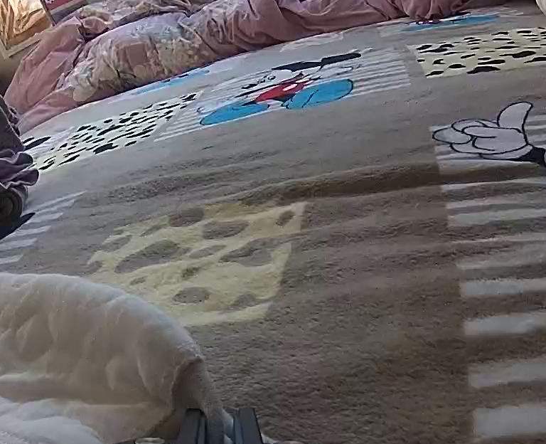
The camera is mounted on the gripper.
Q1. Which lies at a shorter distance from the camera: the spot at pixel (353, 67) or the spot at pixel (481, 305)?
A1. The spot at pixel (481, 305)

Q2. Which lies at a shorter distance from the camera: the spot at pixel (121, 161) or the spot at pixel (458, 235)?
A2. The spot at pixel (458, 235)

Q3. Which lies at a shorter distance from the camera: the spot at pixel (56, 234) or the spot at pixel (488, 397)?
A3. The spot at pixel (488, 397)

